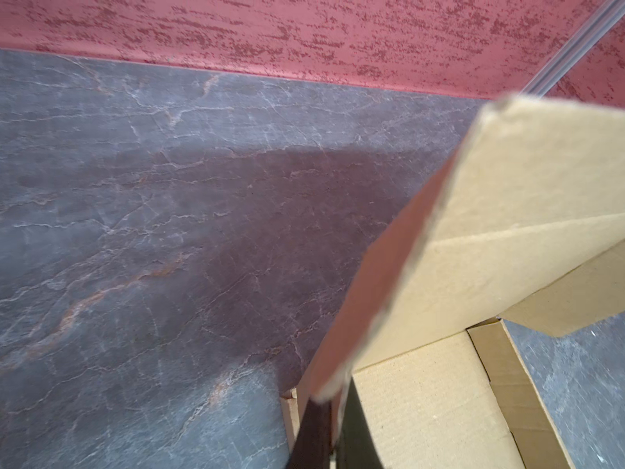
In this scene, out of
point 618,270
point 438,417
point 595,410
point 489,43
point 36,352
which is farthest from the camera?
point 489,43

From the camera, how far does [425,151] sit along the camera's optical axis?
40.3cm

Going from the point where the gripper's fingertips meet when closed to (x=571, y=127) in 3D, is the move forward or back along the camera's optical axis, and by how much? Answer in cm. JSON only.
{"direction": "back", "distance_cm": 5.0}

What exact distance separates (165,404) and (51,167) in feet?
0.70

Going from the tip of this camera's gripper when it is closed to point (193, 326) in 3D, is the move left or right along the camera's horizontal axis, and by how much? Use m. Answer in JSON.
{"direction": "left", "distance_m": 0.098}

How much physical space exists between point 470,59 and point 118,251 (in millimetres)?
622

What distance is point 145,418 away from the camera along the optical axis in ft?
0.60

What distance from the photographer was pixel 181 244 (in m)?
0.24

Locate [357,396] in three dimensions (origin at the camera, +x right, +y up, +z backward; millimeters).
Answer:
(14, -45, -79)

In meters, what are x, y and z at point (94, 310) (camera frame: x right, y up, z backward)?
(-0.156, -0.051, -0.204)

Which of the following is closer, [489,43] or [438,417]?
[438,417]

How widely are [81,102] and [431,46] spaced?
0.50m

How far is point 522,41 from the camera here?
1.583 ft

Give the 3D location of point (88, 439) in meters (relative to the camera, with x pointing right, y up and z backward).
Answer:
(-0.136, -0.117, -0.173)

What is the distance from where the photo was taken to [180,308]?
0.22 metres

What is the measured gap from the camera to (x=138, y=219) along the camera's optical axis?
243 millimetres

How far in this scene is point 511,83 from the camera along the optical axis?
57.6cm

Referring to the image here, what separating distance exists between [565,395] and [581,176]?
34.8cm

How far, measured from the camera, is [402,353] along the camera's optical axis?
0.744 ft

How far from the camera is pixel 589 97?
1.714ft

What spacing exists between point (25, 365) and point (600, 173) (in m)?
0.29

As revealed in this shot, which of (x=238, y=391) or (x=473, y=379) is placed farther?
(x=473, y=379)

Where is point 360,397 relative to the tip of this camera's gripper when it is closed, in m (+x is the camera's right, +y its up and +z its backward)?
(0.031, -0.068, -0.109)

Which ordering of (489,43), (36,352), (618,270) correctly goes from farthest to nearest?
(489,43)
(36,352)
(618,270)

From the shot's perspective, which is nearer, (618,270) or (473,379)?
(618,270)

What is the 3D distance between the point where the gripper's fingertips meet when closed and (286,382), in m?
0.13

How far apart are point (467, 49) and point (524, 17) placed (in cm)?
10.5
